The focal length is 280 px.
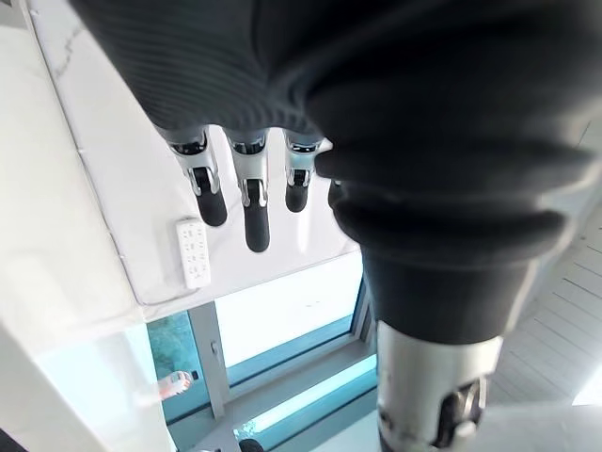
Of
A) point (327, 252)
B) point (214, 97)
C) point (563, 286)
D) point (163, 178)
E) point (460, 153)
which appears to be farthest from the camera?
point (563, 286)

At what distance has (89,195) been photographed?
571mm

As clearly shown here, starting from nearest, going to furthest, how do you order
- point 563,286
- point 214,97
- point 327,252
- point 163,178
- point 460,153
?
point 460,153
point 214,97
point 163,178
point 327,252
point 563,286

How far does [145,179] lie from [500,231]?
752 mm

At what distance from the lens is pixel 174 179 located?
2.291 ft

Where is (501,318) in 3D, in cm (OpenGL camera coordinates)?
(4.2, -1.8, -6.1)

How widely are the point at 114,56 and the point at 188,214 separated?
75.1 cm

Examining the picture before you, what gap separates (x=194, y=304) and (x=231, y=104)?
0.896m

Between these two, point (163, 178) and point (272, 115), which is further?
point (163, 178)

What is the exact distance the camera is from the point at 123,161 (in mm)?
626

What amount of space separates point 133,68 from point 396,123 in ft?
0.207

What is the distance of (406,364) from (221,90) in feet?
0.269

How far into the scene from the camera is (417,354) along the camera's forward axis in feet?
0.215

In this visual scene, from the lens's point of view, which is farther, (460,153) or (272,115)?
(272,115)

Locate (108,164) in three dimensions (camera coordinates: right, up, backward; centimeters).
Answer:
(-43.1, 14.9, -61.6)

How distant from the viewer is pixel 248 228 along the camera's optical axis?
0.171 meters

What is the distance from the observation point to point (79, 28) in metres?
0.485

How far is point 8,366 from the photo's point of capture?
0.559 ft

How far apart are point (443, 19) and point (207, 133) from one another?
0.288 ft

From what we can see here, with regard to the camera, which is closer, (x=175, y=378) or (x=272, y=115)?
(x=272, y=115)

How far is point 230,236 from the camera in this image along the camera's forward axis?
84.5 cm

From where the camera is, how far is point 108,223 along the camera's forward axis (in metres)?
0.682

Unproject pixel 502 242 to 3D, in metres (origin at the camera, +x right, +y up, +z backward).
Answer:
(0.036, -0.002, -0.053)
